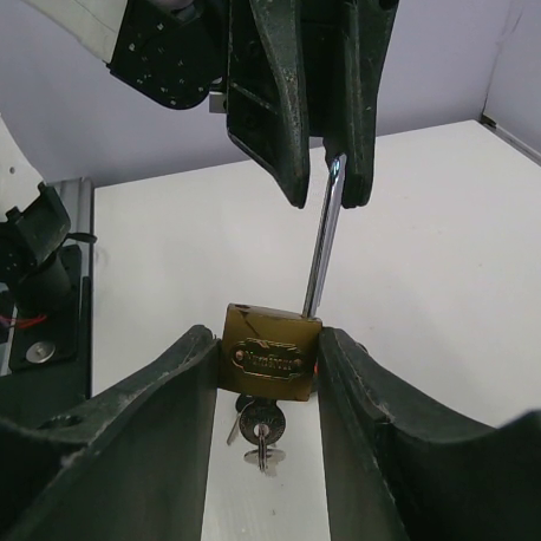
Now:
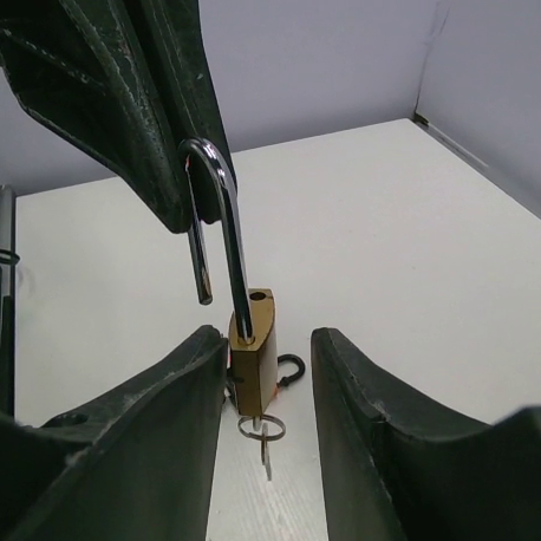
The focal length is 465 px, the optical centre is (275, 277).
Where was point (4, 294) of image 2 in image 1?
[83, 274]
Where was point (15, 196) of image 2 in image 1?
[94, 187]
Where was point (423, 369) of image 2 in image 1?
[488, 362]
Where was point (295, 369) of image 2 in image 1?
hidden
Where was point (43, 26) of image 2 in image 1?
moved
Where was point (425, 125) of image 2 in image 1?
[493, 127]
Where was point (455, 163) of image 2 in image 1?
[524, 164]
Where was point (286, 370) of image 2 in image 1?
hidden
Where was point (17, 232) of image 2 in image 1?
[95, 217]
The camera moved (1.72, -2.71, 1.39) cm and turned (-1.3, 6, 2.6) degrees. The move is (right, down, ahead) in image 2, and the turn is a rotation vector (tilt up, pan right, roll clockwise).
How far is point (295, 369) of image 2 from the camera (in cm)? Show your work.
Match in image 1: hidden, so can't triangulate
Depth ≈ 47.5 cm
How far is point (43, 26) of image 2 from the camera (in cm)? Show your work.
Match in image 1: it moved, so can't triangulate
Depth ≈ 12.6 cm
